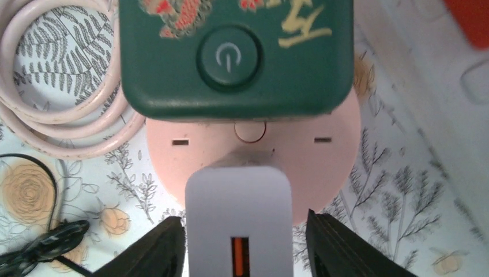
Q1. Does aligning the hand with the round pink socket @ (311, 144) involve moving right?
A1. yes

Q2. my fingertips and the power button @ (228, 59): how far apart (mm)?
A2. About 66 mm from the power button @ (228, 59).

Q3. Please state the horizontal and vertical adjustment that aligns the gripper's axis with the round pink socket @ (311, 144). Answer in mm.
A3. You'd move 28 mm right and 21 mm up.

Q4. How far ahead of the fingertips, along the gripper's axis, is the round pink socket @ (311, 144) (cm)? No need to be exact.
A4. About 3 cm.

